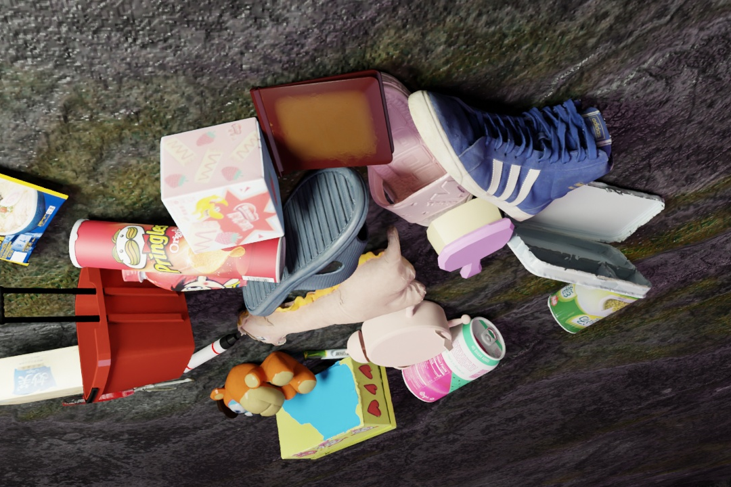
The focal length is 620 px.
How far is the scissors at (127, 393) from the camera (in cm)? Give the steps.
Edges: (62, 403), (193, 380)
True span across the view: about 20.1 cm
Span in pixels = sqrt((193 - 62)^2 + (403 - 380)^2) = 133 px
Distance = focal length * true span / span in pixels = 620 * 20.1 / 133 = 93.7 cm
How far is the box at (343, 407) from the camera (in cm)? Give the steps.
Edges: (277, 429), (388, 386)
True span across the view: about 20.3 cm
Span in pixels = sqrt((388 - 277)^2 + (429 - 386)^2) = 119 px
Distance = focal length * true span / span in pixels = 620 * 20.3 / 119 = 105.8 cm
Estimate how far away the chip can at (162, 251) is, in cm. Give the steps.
Edges: (68, 241), (284, 259)
True span across the view: about 22.5 cm
Span in pixels = sqrt((284 - 68)^2 + (259 - 241)^2) = 217 px
Distance = focal length * true span / span in pixels = 620 * 22.5 / 217 = 64.3 cm
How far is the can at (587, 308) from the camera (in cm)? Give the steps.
Edges: (566, 331), (630, 297)
True span across the view: about 10.7 cm
Span in pixels = sqrt((630 - 566)^2 + (331 - 297)^2) = 72 px
Distance = focal length * true span / span in pixels = 620 * 10.7 / 72 = 92.1 cm
